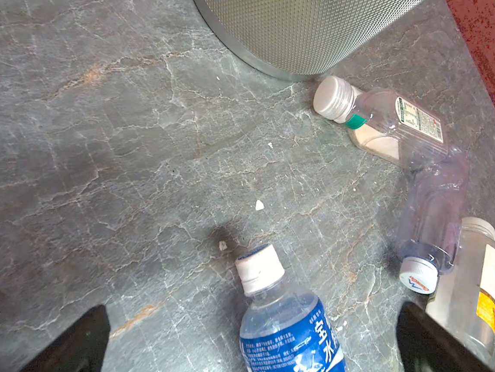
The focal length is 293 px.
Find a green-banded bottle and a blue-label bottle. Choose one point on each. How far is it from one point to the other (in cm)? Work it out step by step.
Green-banded bottle: pixel (389, 121), depth: about 31.1 cm
Blue-label bottle: pixel (290, 345), depth: about 17.6 cm
Offset in the image plane: about 18.6 cm
Depth offset = 31.1 - 17.6 = 13.5 cm
Distance = sqrt(offset in the image plane^2 + depth offset^2) = sqrt(18.6^2 + 13.5^2) = 23.0 cm
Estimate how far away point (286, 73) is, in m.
0.317
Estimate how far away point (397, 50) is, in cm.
47.4
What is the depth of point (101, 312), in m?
0.090
